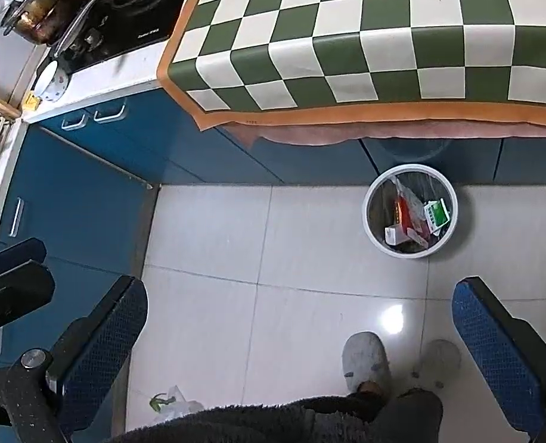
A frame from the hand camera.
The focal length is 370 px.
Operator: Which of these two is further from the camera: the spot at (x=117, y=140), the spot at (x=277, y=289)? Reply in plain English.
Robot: The spot at (x=277, y=289) is more distant.
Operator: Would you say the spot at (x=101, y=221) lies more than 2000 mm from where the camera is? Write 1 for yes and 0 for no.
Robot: 0
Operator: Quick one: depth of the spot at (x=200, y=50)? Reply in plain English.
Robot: The camera is 602 mm from the spot at (x=200, y=50).
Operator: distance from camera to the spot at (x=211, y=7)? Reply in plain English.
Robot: It's 630 mm away.
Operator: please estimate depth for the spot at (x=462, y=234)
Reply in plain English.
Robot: Maybe 1055 mm.
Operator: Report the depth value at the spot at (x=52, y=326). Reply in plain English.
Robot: Maybe 1129 mm.
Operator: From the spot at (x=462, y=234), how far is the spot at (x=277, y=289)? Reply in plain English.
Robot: It's about 653 mm.
